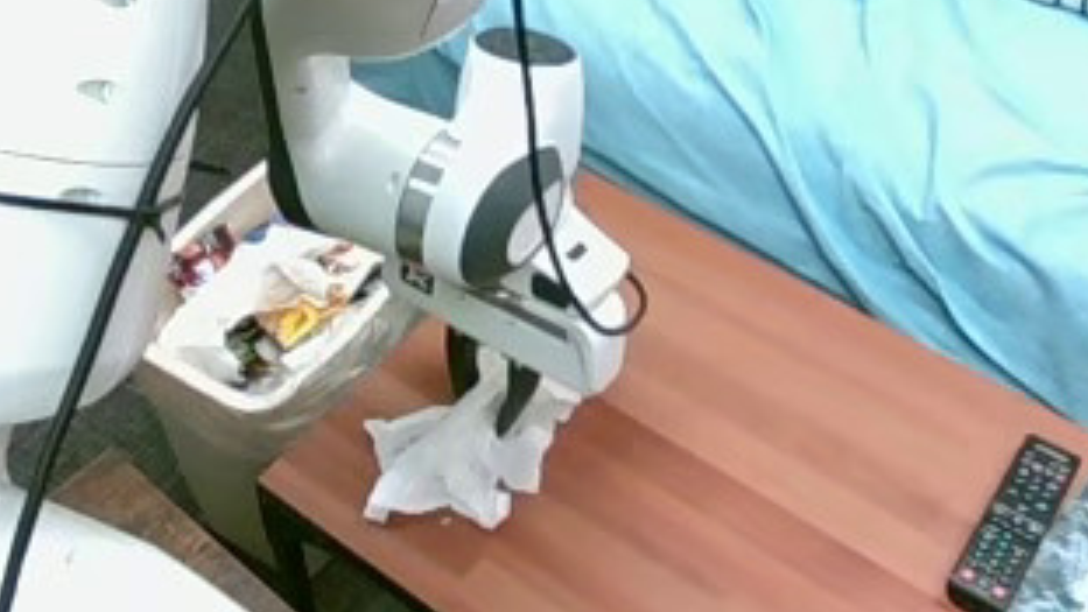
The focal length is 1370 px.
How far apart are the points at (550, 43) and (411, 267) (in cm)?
24.1
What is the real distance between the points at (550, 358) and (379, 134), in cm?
24.1
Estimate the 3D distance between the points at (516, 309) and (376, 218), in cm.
18.7
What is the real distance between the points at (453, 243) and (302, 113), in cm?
12.1
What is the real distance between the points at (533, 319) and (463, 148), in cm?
19.7
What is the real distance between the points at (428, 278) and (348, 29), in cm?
38.2
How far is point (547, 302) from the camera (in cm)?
96.2
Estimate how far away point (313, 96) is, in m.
0.791
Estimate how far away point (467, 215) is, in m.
0.828
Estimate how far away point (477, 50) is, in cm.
88.3
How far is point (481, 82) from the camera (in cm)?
87.1
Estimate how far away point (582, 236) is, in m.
0.970
